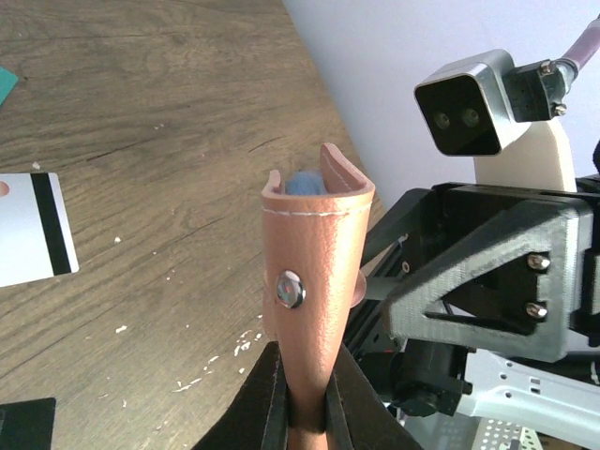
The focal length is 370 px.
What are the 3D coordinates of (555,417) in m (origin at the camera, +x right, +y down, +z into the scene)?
(0.244, 0.184, 0.353)

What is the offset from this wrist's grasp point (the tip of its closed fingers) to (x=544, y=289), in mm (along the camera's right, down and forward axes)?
(94, -11, 48)

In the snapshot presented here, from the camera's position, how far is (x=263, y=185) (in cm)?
47.0

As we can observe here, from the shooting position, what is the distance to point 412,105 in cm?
61.7

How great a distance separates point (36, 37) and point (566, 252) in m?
0.421

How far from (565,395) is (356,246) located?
420 mm

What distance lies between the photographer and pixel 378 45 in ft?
1.983

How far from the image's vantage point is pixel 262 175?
47.3 centimetres

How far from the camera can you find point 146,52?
0.396 meters

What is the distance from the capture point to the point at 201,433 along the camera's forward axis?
33.8 cm

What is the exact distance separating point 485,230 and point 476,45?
19.74 inches

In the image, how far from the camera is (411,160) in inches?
26.00

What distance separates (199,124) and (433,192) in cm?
31.0

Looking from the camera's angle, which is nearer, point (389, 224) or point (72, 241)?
point (389, 224)

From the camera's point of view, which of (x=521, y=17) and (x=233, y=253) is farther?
(x=521, y=17)

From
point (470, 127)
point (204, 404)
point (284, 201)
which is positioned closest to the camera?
point (284, 201)

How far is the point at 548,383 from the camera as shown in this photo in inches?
14.58

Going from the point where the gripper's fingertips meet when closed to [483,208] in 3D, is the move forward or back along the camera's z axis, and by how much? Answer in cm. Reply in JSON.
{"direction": "forward", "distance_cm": 8.2}

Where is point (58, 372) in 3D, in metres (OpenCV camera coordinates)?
(-0.185, 0.109, 0.273)

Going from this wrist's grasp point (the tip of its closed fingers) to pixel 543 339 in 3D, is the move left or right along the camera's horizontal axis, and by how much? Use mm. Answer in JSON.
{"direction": "right", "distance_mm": 96}

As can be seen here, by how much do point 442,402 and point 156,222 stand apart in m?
0.354

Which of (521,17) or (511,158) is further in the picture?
(521,17)

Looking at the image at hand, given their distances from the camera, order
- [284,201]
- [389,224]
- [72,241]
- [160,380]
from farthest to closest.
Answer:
[160,380], [72,241], [389,224], [284,201]

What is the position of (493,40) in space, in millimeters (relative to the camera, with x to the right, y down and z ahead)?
(271, -267, 518)

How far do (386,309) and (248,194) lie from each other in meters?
0.333

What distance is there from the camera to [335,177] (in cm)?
8.7

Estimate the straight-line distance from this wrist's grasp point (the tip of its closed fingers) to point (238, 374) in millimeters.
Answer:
316
